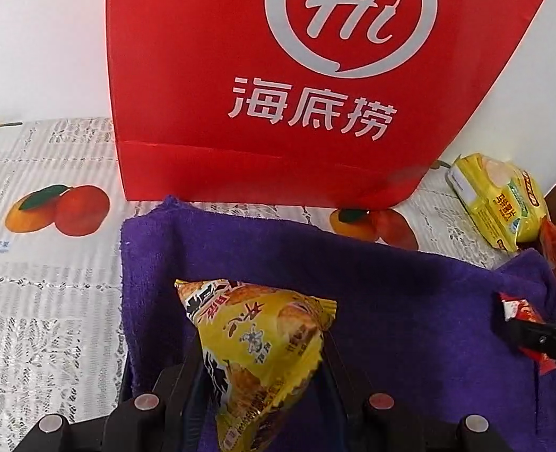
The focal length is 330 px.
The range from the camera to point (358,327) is 7 in.
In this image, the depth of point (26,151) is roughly 8 in.
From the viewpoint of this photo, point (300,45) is 5 in away.
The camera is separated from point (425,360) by 7 in.
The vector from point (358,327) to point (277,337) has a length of 4 in.
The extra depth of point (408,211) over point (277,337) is 8 in.
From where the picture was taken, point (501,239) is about 11 in away.
